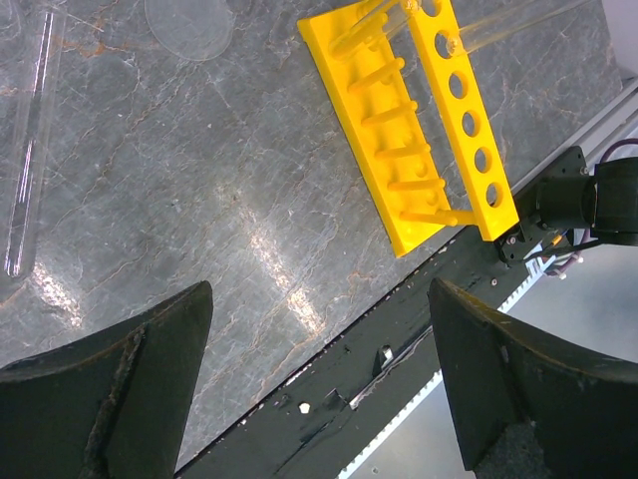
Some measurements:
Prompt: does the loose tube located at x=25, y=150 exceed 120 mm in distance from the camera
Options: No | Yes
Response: Yes

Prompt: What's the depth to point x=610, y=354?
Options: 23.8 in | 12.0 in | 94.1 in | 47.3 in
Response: 23.8 in

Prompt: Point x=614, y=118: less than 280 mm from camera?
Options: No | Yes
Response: No

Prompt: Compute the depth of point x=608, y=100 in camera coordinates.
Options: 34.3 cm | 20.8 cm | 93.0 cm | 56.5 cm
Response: 56.5 cm

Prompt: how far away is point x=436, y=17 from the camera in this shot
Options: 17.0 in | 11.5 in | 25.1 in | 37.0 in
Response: 11.5 in

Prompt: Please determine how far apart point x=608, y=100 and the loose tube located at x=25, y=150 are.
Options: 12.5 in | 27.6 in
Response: 27.6 in

